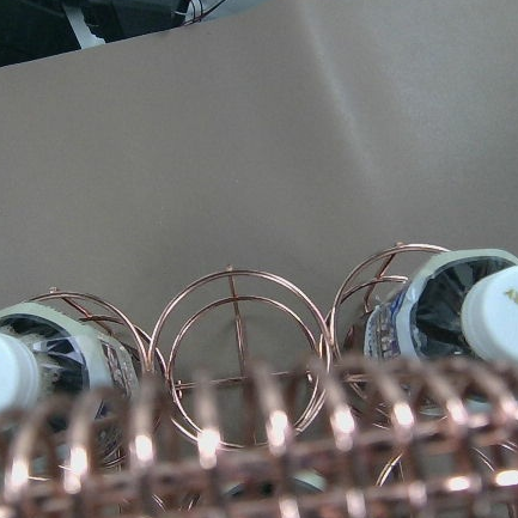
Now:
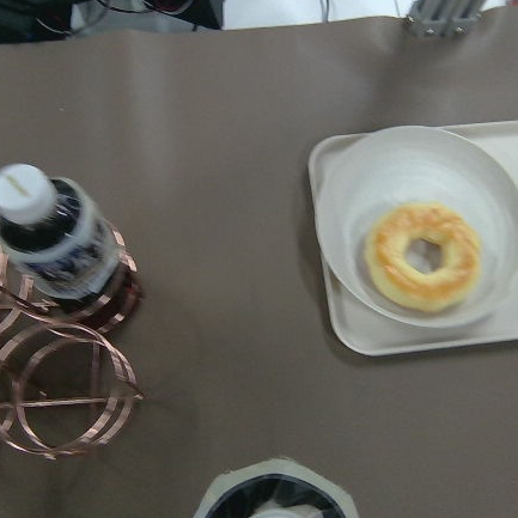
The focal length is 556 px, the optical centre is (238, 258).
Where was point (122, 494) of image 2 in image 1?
out of view
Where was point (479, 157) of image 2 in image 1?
out of view
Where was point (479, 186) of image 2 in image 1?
out of view
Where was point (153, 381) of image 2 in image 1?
hidden
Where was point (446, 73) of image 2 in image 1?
out of view
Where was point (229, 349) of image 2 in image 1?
hidden
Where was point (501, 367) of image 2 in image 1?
out of view
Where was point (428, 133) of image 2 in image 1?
out of view
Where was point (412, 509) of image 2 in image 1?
out of view
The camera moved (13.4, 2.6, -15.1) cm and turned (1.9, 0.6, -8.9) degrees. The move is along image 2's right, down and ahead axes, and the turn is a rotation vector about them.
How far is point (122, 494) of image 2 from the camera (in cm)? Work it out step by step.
In image 1: out of view, so can't triangulate
Depth: about 47.0 cm
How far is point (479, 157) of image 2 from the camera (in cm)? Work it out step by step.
In image 1: out of view, so can't triangulate
Depth: about 56.8 cm
